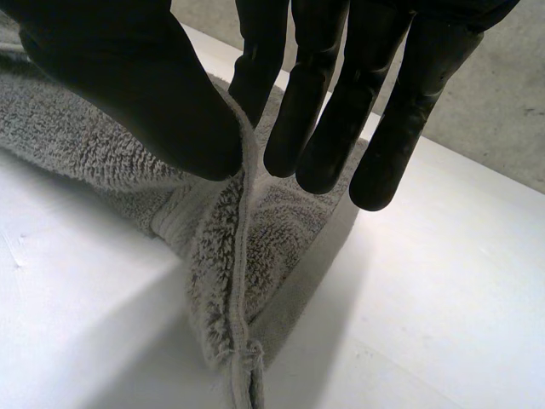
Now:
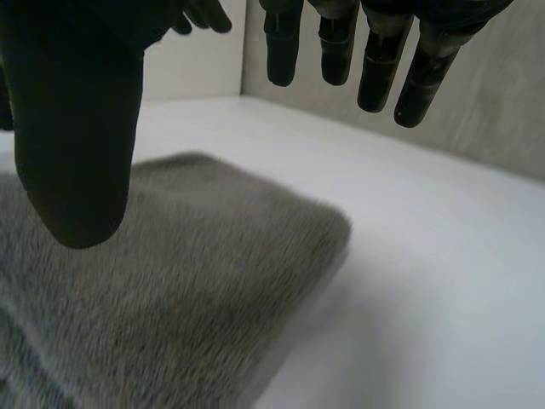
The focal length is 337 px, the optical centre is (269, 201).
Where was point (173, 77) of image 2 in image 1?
out of view
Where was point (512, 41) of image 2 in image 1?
out of view
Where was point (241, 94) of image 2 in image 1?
out of view
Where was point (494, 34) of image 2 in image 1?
out of view
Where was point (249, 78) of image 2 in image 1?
out of view
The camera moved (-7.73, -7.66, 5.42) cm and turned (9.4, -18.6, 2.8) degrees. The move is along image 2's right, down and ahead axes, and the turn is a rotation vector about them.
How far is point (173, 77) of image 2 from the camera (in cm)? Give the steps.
Match in image 1: out of view, so can't triangulate
Depth by eye: about 76.3 cm
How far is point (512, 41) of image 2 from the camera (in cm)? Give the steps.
Match in image 1: out of view, so can't triangulate
Depth by eye: about 50.1 cm
